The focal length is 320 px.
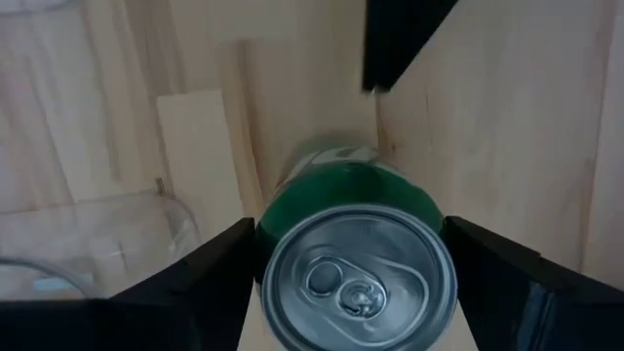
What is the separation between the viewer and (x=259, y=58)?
0.18 metres

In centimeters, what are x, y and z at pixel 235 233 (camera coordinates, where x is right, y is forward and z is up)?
(-2.2, 9.0, -1.6)

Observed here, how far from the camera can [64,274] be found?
0.737ft

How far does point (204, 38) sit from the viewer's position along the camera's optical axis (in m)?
0.18

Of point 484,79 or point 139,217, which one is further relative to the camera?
point 139,217

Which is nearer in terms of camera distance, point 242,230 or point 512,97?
point 242,230

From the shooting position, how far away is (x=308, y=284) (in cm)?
8.6

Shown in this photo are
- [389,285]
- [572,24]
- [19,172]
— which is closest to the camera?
[389,285]

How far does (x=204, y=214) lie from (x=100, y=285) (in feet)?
0.32

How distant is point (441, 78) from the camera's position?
18.7cm

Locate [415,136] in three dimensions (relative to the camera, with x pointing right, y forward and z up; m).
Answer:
(0.063, 0.197, 0.026)

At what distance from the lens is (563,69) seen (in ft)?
0.61

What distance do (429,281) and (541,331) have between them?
2.9 cm

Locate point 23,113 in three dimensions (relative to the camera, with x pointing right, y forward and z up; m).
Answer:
(-0.181, 0.195, 0.040)

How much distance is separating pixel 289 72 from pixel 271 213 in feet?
0.39

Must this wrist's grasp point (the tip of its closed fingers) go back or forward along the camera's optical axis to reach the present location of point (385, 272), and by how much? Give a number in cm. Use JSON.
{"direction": "back", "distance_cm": 2.3}

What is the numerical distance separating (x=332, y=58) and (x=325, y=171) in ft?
0.36

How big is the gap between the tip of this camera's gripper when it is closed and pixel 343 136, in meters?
0.10

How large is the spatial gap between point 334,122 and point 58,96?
0.558ft

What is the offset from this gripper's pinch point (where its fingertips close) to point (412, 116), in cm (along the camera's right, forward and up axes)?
(5.0, 8.4, 5.7)

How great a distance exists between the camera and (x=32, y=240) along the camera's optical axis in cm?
21.8

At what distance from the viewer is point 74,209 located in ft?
0.69

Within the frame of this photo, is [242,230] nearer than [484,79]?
Yes

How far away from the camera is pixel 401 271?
86 mm

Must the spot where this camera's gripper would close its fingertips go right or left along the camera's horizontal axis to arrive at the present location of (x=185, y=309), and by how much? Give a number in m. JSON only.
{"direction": "left", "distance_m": 0.033}

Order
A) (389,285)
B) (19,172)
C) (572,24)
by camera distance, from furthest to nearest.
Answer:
(19,172) > (572,24) > (389,285)
